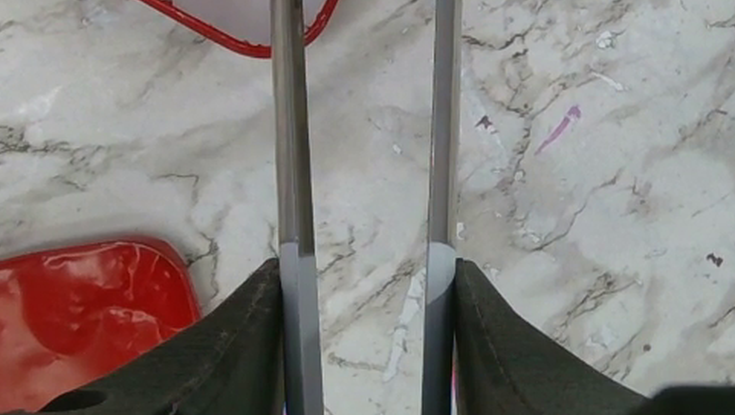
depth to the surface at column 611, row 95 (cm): 27.8
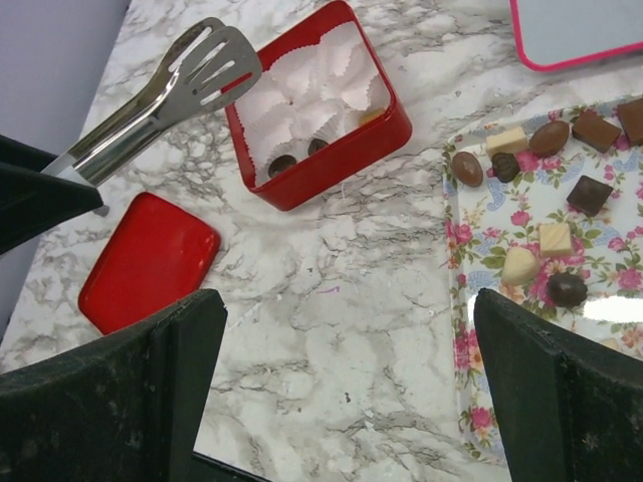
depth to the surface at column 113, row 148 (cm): 30.1
